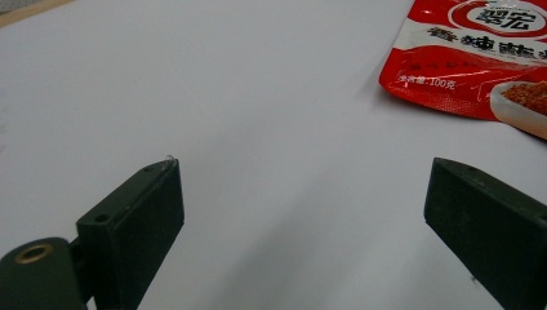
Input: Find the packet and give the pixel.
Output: (479, 58)
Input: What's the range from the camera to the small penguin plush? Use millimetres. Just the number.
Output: Not in view.
